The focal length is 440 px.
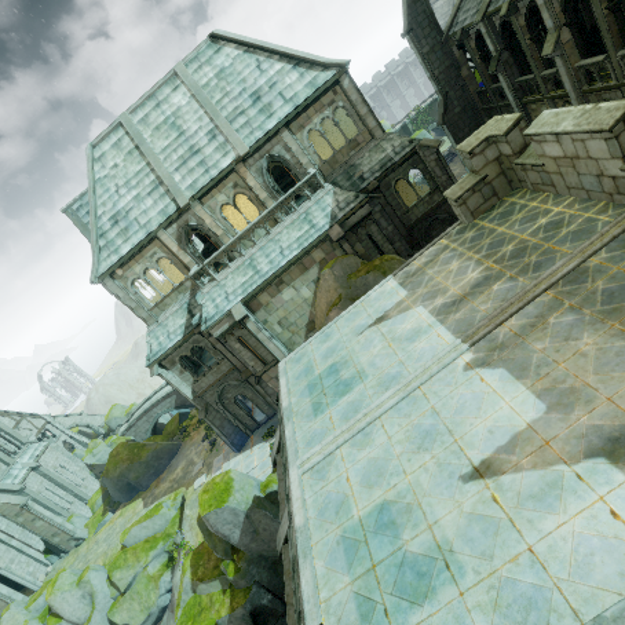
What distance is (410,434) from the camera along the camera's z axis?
7488 millimetres

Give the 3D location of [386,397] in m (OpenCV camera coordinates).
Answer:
(1.51, 1.73, 8.72)

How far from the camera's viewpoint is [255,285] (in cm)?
2492

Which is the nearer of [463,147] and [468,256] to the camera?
[468,256]

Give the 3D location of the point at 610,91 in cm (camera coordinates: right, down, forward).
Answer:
(1466, -1081, 2115)

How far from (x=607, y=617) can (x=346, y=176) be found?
25.2 metres

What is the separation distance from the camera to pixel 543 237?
30.7 feet

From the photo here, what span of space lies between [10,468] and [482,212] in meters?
48.9

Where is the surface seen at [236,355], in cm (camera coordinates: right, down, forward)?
(-453, 270, 2709)

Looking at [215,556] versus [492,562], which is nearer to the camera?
[492,562]

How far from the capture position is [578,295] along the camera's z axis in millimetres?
7297

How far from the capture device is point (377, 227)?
24998 millimetres

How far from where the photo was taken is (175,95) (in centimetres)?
2772

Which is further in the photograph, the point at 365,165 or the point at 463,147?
the point at 365,165

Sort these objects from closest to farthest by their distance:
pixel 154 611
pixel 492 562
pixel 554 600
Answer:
pixel 554 600
pixel 492 562
pixel 154 611

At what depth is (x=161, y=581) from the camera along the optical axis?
2837cm

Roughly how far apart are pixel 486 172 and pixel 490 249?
273 cm

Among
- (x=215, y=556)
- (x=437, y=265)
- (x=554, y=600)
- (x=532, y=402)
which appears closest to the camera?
(x=554, y=600)

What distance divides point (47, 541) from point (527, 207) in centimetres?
4411

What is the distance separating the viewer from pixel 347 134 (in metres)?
33.8

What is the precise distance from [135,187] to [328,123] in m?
17.4

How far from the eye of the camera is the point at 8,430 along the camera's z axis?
46.5m

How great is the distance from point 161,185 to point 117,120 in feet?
17.1
